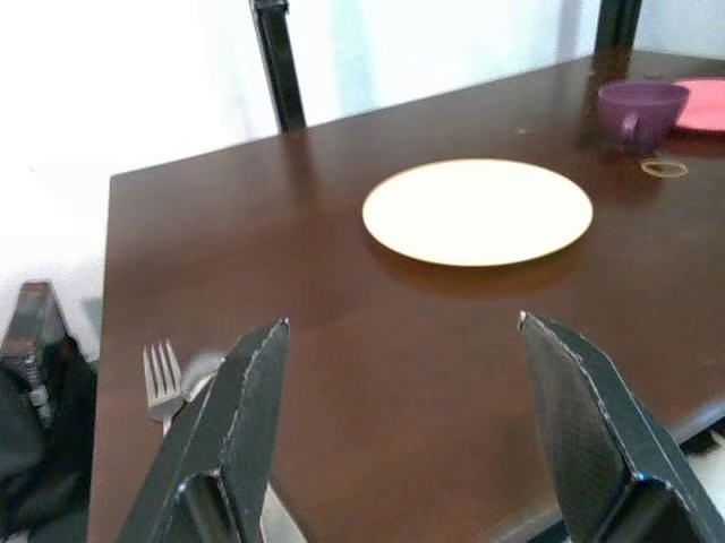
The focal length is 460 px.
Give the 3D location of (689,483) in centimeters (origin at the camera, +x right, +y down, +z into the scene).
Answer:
(4.5, 3.0, 6.4)

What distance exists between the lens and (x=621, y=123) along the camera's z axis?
51.0cm

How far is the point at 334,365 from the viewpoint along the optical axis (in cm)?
30.4

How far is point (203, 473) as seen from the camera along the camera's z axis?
6.4cm

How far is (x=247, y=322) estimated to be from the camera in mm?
351

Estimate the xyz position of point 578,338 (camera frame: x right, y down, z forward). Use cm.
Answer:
(4.2, 1.4, 9.1)

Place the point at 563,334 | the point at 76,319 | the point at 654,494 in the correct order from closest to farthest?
the point at 654,494
the point at 563,334
the point at 76,319

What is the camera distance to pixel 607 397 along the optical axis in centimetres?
7.7

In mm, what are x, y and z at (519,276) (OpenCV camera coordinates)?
(116, 5, 351)

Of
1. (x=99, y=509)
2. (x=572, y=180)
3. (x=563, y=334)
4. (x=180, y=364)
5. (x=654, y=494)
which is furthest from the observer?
(x=572, y=180)

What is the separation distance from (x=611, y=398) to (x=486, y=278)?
28.2 cm

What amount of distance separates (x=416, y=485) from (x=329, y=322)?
0.14m

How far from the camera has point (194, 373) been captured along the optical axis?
0.31 metres

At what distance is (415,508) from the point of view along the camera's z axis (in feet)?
0.74

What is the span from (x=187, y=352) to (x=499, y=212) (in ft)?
0.98

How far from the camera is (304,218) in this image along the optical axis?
0.48 m

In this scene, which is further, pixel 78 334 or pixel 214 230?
pixel 78 334

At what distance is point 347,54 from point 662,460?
1.11 meters

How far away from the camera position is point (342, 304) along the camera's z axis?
357 millimetres

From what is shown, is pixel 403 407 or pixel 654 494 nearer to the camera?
pixel 654 494

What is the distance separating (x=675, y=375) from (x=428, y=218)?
0.24 meters

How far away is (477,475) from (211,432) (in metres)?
0.20
